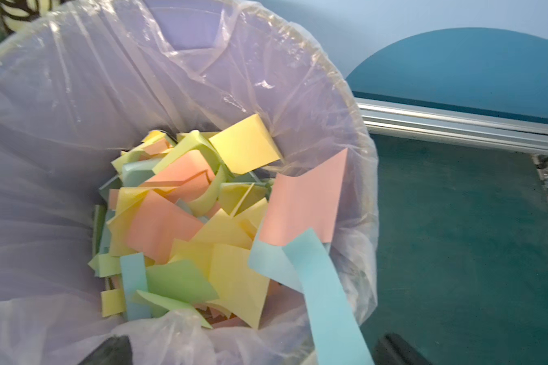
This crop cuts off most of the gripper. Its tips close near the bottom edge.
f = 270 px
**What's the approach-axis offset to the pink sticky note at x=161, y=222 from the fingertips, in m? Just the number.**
0.156

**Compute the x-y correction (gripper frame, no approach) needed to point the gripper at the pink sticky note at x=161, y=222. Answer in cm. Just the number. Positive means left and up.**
(8.0, -4.0)

